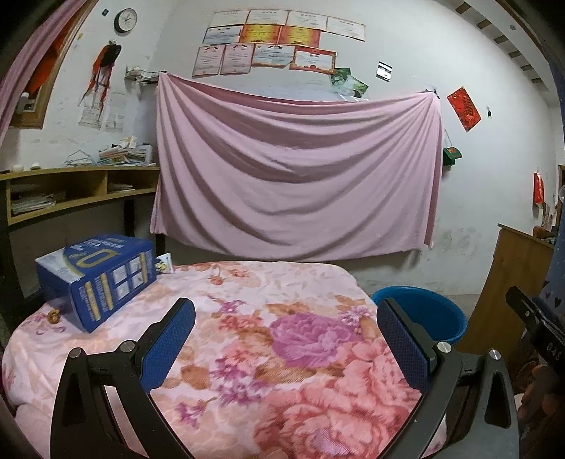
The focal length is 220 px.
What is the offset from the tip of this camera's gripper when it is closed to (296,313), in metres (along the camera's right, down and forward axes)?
(0.020, 0.078, 0.179)

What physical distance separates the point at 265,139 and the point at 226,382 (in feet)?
3.88

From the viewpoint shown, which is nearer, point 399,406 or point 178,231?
point 399,406

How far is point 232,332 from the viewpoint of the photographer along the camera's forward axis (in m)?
0.24

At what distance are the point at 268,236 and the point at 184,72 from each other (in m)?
1.27

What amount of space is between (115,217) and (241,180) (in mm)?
918

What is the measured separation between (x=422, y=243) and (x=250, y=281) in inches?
48.25

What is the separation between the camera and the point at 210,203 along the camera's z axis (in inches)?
45.71

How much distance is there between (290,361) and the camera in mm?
207

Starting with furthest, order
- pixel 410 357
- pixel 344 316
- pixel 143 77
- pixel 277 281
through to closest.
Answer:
1. pixel 143 77
2. pixel 277 281
3. pixel 344 316
4. pixel 410 357

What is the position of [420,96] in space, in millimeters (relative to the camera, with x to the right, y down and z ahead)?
(936, -969, 1024)

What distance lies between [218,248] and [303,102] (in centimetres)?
96.9

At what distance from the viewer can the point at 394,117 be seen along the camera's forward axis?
1.07 meters

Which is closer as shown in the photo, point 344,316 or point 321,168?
point 344,316

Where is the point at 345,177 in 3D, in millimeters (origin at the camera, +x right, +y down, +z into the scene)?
(353, -348, 1178)

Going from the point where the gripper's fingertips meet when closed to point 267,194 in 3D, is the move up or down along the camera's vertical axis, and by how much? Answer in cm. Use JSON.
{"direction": "up", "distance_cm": 27.9}

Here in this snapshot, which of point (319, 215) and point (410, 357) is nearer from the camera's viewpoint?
point (410, 357)

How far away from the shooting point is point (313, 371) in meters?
0.19

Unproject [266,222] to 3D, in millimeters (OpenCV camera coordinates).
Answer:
(-95, -84, 1203)

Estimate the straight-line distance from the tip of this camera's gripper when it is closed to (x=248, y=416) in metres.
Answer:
0.12

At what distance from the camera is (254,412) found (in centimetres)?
14.2

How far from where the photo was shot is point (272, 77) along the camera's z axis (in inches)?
41.87

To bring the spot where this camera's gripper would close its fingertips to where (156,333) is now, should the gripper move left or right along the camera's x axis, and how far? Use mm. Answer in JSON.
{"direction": "left", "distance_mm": 52}

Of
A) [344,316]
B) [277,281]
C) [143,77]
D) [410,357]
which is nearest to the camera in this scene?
[410,357]

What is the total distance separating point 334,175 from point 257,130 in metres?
0.51

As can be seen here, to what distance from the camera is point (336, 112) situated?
107.8 cm

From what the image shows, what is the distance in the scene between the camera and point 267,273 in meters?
0.46
